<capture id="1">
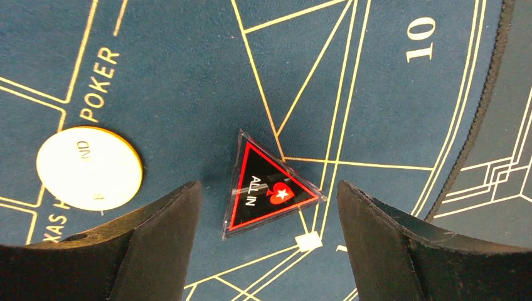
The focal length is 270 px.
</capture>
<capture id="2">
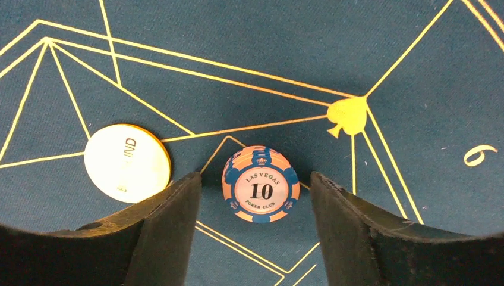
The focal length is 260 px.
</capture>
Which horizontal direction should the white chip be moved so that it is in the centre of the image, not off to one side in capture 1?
Right
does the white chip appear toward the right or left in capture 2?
Left
